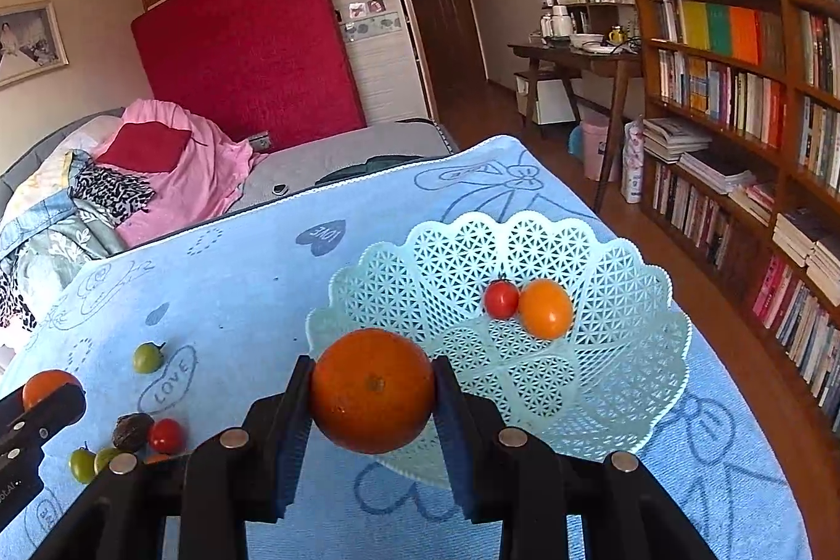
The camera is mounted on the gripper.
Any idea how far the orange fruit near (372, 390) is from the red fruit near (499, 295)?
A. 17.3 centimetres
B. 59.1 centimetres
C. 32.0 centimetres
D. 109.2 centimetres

A. 17.3 centimetres

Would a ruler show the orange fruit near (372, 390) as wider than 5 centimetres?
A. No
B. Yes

A. No

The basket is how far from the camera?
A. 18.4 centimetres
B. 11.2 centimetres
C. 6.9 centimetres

A. 18.4 centimetres

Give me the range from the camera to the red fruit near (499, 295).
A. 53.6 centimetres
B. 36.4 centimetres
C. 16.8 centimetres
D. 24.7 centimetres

D. 24.7 centimetres

